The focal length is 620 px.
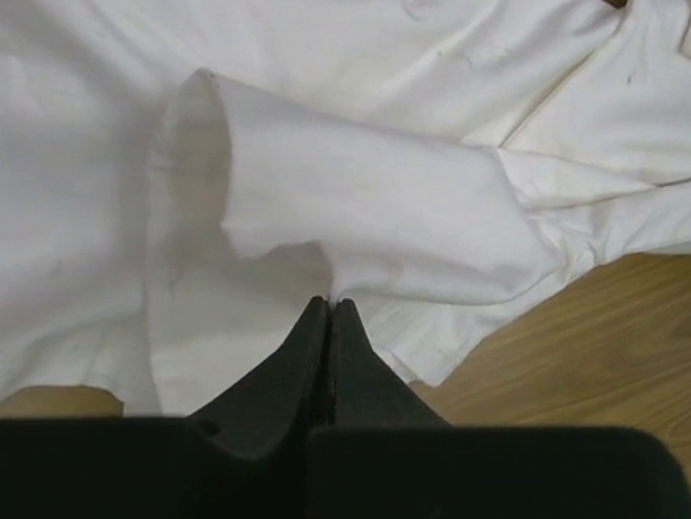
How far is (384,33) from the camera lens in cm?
25.3

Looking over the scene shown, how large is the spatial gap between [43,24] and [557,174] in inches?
8.98

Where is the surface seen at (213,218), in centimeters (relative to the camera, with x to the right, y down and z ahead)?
(-4.8, -1.5, 22.8)

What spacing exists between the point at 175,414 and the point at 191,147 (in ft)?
0.334

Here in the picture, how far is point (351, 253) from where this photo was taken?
0.225 metres

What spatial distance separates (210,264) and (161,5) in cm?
9.7

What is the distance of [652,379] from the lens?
37.9 cm

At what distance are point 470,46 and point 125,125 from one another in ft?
0.495

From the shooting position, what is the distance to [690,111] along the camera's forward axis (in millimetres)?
327

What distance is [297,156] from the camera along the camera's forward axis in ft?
0.713

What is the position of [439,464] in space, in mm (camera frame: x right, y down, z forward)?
(5, 11, 33)

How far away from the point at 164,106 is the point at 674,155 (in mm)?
262

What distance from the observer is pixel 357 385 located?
0.301 ft

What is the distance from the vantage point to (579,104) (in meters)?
0.299

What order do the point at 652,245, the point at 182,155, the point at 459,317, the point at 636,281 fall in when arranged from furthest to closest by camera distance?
the point at 636,281
the point at 652,245
the point at 459,317
the point at 182,155

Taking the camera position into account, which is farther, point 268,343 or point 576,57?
point 576,57

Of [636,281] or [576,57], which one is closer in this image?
[576,57]

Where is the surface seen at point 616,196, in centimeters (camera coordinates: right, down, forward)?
(13.9, -3.2, 31.2)

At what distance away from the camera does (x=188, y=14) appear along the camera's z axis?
22.6cm

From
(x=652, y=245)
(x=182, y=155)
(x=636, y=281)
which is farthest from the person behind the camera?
(x=636, y=281)

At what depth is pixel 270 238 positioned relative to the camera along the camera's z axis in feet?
0.723

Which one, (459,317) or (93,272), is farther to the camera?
(459,317)

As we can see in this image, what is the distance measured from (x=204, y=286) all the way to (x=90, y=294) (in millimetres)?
41
